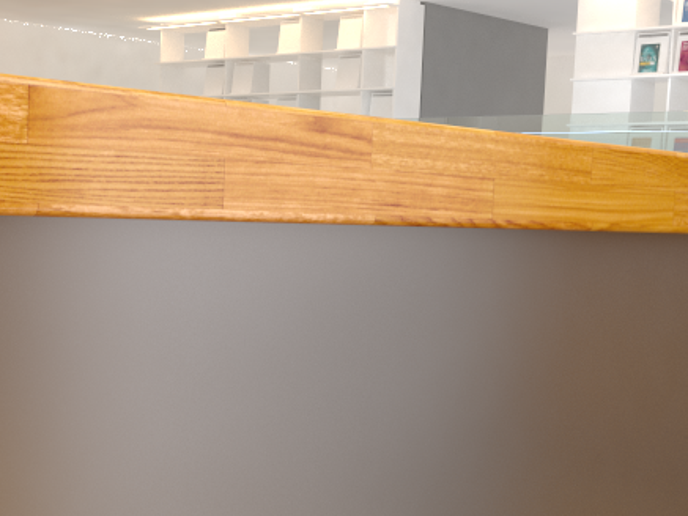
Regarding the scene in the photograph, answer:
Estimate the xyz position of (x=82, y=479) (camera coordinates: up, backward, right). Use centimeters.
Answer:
(-9, -53, -10)

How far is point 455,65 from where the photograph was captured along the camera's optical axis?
1219cm

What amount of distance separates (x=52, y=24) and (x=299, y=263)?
1373 cm

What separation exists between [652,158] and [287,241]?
1.03 ft

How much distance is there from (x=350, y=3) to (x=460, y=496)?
37.9 ft

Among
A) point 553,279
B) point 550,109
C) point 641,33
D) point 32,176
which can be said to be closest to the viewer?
point 32,176

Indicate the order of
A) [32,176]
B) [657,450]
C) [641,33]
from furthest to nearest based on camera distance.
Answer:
[641,33], [657,450], [32,176]

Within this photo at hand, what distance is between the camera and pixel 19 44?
45.0 ft

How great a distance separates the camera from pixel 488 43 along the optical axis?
494 inches

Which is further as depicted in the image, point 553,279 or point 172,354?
point 553,279

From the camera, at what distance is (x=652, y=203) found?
850 mm

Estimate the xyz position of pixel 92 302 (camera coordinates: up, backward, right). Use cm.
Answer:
(-2, -53, -10)

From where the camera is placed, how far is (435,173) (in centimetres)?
68

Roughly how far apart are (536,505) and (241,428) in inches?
9.9

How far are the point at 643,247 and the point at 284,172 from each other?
336 millimetres

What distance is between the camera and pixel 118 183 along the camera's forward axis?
528 mm

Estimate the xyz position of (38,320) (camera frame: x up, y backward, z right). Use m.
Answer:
(-0.02, -0.51, -0.11)

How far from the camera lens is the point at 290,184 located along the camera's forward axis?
0.60m

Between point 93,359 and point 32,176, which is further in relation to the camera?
point 93,359

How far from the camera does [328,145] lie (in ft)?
2.04

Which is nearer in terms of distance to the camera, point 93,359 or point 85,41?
point 93,359

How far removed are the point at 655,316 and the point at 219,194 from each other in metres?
0.40

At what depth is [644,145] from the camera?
368 centimetres
